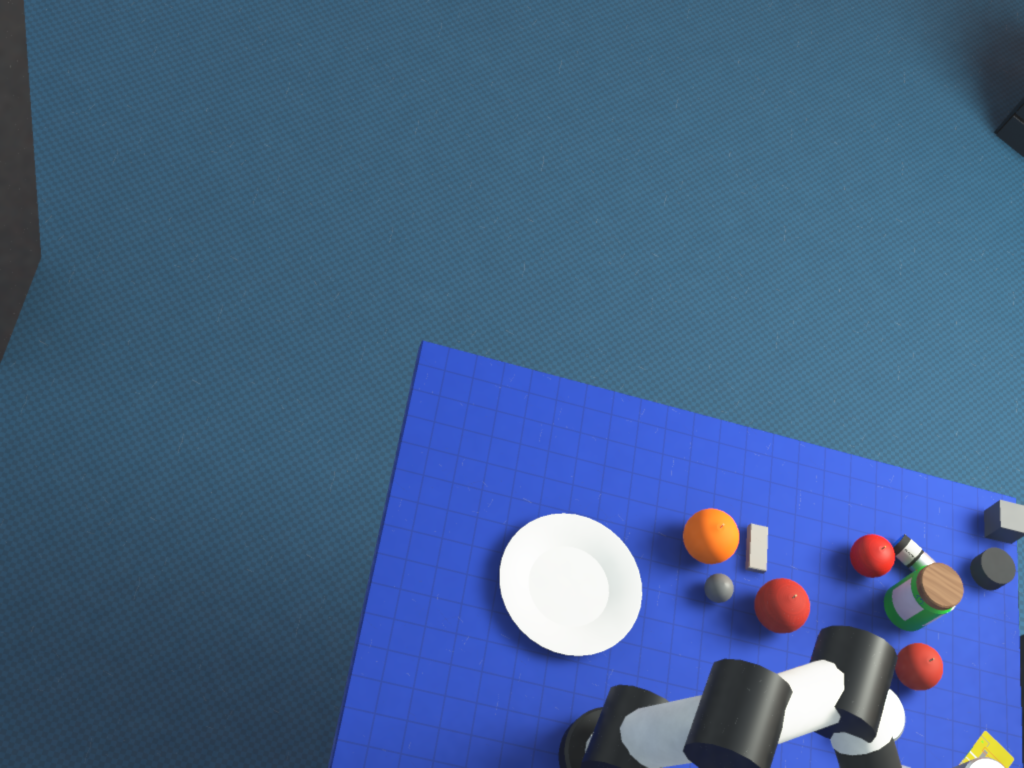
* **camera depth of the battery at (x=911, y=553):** 201 centimetres.
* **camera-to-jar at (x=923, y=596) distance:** 191 centimetres.
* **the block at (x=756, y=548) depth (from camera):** 197 centimetres.
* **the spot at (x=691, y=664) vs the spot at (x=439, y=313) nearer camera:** The spot at (x=691, y=664).
